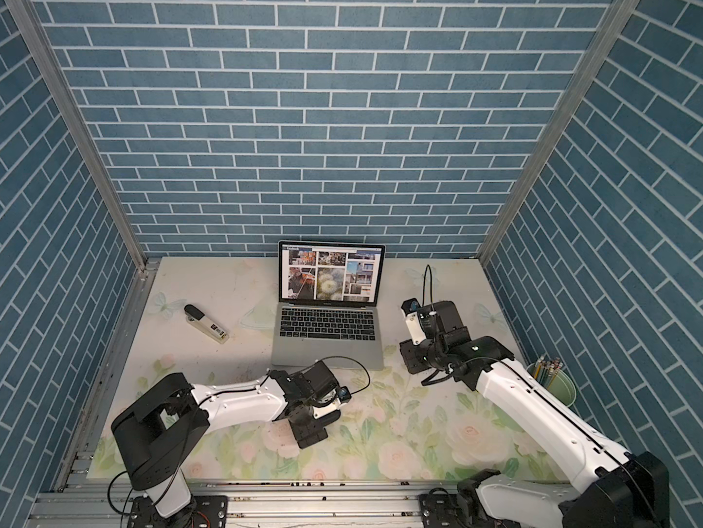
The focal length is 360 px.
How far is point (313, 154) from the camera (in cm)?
96.6
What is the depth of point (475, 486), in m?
0.652
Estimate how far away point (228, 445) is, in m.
0.846
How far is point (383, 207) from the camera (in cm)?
110.2
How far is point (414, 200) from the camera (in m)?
1.089
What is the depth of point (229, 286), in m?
1.159
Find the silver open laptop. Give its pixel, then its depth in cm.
(345, 277), 104.7 cm
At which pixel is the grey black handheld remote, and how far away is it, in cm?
(194, 316), 102.3 cm
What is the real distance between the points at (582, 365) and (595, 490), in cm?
55.6
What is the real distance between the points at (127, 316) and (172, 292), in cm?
15.7
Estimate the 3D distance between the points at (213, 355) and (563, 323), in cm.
91.1
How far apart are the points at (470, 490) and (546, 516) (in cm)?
16.7
